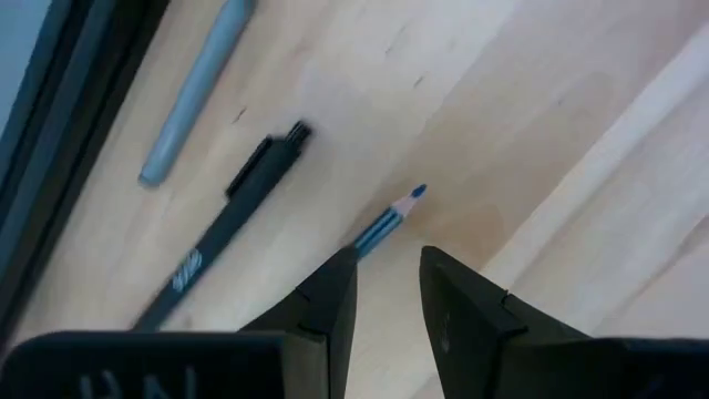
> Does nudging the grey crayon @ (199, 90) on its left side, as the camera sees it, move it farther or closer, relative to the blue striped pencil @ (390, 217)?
Closer
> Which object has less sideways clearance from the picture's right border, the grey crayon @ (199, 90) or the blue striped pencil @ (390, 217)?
The blue striped pencil
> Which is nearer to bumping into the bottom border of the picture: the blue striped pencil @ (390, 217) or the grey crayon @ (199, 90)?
The blue striped pencil
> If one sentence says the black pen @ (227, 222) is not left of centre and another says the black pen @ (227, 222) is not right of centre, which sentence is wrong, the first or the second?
The first
